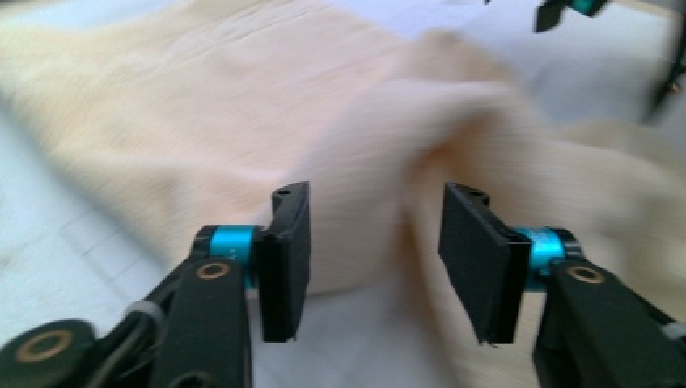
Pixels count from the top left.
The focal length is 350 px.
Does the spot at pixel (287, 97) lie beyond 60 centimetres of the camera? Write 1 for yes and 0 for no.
0
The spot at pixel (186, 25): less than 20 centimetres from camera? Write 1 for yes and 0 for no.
0
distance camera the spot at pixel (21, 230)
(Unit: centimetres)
18.1 centimetres or so.
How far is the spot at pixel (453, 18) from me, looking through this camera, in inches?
Maybe 14.7 inches.
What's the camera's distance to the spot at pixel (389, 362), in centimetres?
15.5 centimetres.
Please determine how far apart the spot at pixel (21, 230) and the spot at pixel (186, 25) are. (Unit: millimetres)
Just about 228 millimetres.
